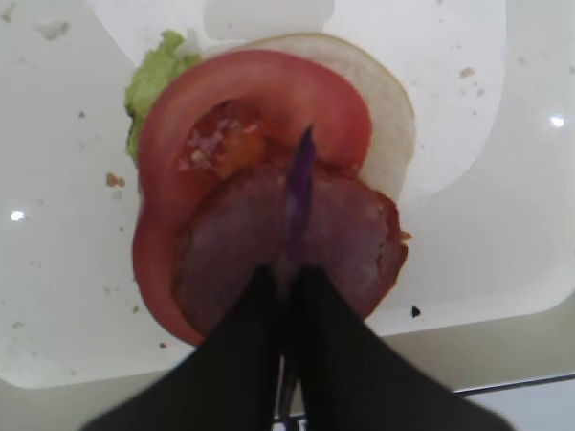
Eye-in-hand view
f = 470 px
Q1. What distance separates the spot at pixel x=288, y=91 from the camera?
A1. 5 inches

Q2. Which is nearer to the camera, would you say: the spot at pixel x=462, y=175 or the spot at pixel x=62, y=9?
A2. The spot at pixel x=62, y=9

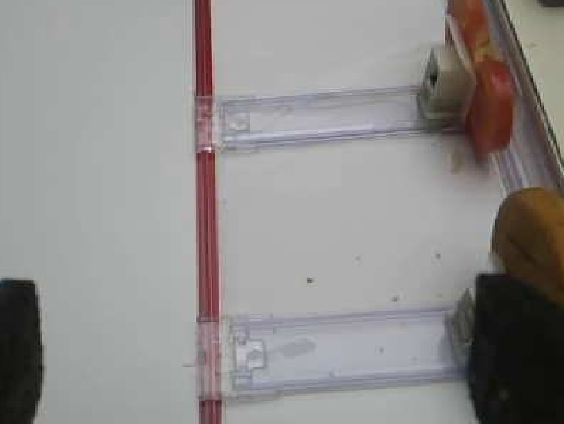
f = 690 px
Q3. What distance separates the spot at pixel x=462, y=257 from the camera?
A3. 14 inches

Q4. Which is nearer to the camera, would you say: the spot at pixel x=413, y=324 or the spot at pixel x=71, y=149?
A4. The spot at pixel x=413, y=324

